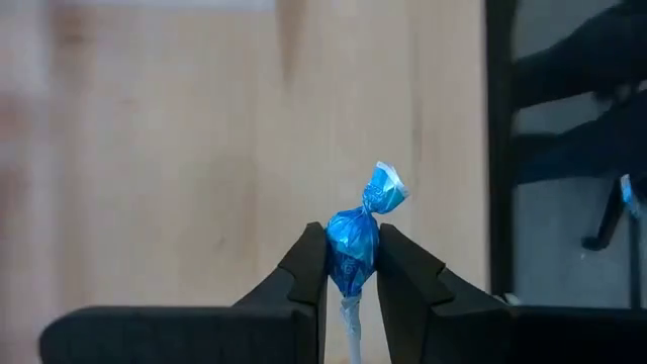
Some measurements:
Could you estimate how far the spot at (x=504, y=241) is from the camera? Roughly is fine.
about 22cm
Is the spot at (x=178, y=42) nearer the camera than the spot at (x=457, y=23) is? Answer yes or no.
yes
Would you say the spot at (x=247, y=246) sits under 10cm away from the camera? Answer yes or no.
no
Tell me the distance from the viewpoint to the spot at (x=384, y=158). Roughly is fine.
about 19cm
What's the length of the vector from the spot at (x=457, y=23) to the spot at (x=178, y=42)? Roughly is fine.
about 16cm
